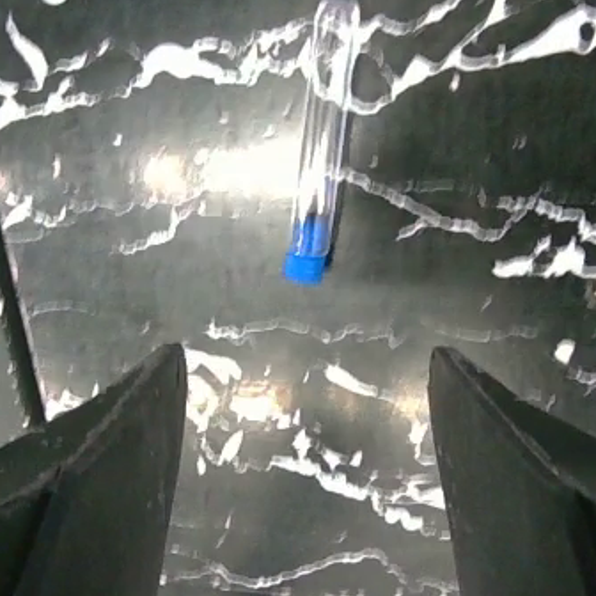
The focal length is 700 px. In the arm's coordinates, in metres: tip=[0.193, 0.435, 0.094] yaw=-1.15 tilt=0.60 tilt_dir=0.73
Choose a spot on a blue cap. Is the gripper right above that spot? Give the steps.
Blue cap: pixel (300, 268)
Going straight down, the gripper lands at: (360, 251)
Error right in the picture ≈ -0.017 m
Error up in the picture ≈ -0.003 m
Picture right, in the arm's axes = (cos(yaw), sin(yaw)) = (cos(-1.15), sin(-1.15)) = (0.408, -0.913)
Picture up, in the arm's axes = (-sin(yaw), cos(yaw)) = (0.913, 0.408)
Move = error right · picture right + error up · picture up = -0.017 · (0.408, -0.913) + (-0.003) · (0.913, 0.408) = (-0.010, 0.014) m
Goal = tip + move = (0.193, 0.435) + (-0.010, 0.014) = (0.183, 0.449) m
Distance to move = √((-0.010)² + 0.014²) = 0.017 m
Lined up (within 0.02 m)? 0.017 < 0.02, so yes
